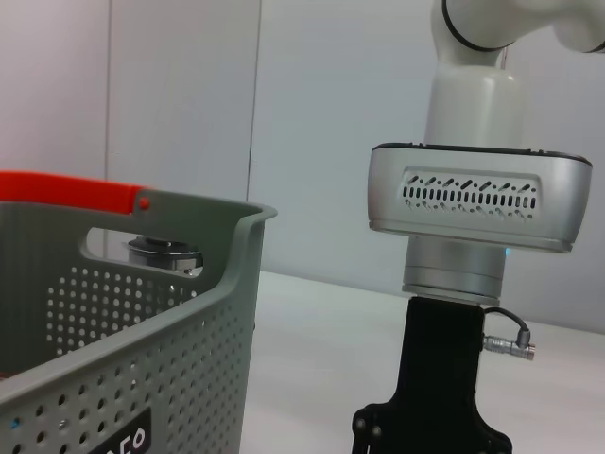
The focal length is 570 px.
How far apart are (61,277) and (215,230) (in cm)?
14.9

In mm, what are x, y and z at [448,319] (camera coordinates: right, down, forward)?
(87, 51, 332)

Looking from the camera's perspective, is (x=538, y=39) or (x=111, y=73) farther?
(x=538, y=39)

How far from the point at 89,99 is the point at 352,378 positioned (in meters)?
0.398

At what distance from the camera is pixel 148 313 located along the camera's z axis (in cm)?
45.4

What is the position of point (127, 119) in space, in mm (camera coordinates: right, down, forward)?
(-194, -128, 662)

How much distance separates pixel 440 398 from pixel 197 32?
23.97 inches

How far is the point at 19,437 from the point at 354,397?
399 mm

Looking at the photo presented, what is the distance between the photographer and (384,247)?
0.914 meters

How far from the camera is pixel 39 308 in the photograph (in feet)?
1.564

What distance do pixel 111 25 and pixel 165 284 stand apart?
1.065ft

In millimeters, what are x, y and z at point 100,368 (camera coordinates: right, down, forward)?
(-79, 55, 232)

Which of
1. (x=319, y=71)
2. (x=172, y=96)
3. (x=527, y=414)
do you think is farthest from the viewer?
(x=319, y=71)

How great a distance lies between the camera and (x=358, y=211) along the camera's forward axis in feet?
3.029

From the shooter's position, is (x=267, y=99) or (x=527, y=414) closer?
(x=527, y=414)

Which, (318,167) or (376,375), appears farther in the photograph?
(318,167)

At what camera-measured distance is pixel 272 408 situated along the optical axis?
0.524 metres

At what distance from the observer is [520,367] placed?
669 mm

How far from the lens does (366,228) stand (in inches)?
36.31

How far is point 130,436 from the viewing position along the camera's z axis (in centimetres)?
26.0

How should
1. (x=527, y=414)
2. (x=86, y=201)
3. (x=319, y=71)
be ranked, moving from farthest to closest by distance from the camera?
(x=319, y=71)
(x=527, y=414)
(x=86, y=201)

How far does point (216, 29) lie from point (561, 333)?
2.108 feet

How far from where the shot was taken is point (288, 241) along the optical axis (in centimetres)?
98.1
